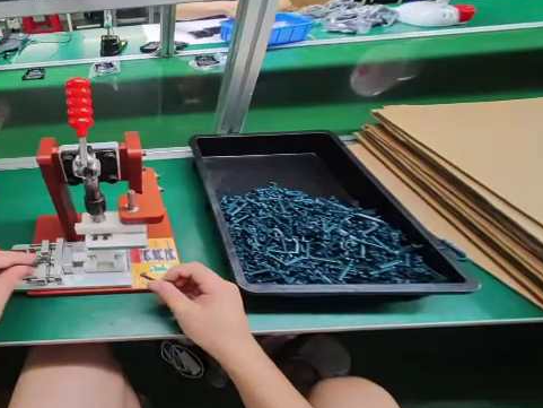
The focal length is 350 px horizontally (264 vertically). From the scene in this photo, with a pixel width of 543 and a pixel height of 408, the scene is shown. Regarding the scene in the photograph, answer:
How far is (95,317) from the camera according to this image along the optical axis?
1.342ft

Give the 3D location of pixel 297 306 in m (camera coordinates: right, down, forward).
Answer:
(0.024, 0.166, 0.516)

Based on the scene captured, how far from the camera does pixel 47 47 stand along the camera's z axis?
112.0cm

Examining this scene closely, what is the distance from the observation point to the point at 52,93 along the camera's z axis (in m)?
0.940

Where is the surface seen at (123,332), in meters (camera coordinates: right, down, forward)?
(-0.165, 0.208, 0.416)

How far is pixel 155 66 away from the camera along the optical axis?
1.111m

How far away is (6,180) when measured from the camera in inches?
20.96

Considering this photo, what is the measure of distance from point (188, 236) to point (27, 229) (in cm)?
25.9

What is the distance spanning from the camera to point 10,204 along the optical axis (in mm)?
497

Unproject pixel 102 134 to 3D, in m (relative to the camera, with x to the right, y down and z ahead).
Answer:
(-0.518, -0.304, 1.077)

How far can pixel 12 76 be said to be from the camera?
84.5 centimetres

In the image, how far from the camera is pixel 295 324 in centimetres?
53.0

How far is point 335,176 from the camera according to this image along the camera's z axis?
73.4 centimetres
